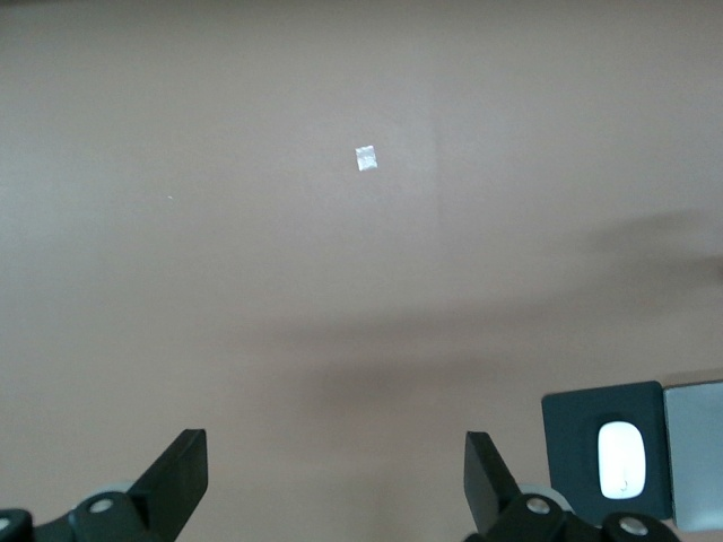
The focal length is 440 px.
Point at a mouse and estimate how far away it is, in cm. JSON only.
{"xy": [621, 459], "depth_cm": 60.0}
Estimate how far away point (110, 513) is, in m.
0.109
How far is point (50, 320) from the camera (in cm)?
64.4
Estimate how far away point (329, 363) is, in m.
0.625
